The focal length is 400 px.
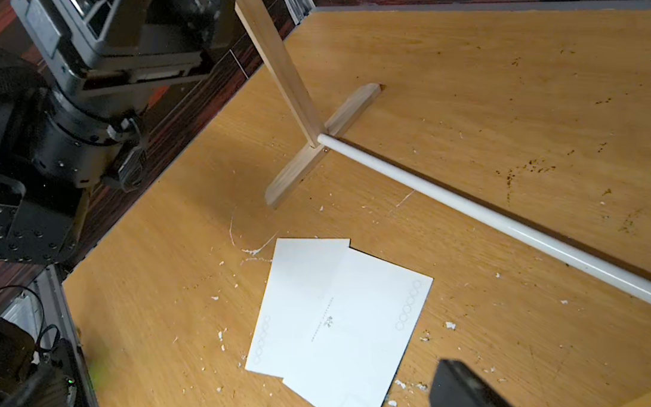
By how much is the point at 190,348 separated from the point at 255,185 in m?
0.227

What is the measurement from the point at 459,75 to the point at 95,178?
468 mm

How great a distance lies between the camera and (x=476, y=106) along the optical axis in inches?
20.07

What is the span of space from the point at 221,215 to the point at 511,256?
0.359m

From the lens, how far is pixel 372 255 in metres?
0.447

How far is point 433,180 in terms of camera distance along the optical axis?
0.473 metres

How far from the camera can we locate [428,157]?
0.492 metres

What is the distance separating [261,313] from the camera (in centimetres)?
45.4

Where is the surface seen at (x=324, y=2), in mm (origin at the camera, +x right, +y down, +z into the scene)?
(-5, -420, 874)

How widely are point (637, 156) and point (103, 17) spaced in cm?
43.8

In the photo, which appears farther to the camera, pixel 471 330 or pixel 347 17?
pixel 347 17

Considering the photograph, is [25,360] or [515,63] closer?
[25,360]

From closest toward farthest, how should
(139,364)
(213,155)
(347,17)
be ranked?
(139,364) < (213,155) < (347,17)

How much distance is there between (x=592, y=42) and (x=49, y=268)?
880 mm

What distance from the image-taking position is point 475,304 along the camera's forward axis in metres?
0.382

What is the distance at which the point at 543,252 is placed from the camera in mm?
386

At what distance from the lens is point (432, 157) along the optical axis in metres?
0.490

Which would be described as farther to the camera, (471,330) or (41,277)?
(41,277)

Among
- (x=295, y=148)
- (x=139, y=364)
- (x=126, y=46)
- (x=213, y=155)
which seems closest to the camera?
(x=126, y=46)

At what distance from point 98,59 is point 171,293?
1.377 feet

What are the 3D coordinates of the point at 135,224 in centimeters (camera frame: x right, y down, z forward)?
(-33.2, 3.6, 65.6)

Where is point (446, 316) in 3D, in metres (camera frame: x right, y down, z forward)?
(0.098, 0.088, 0.384)

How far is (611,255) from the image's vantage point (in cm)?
36.8
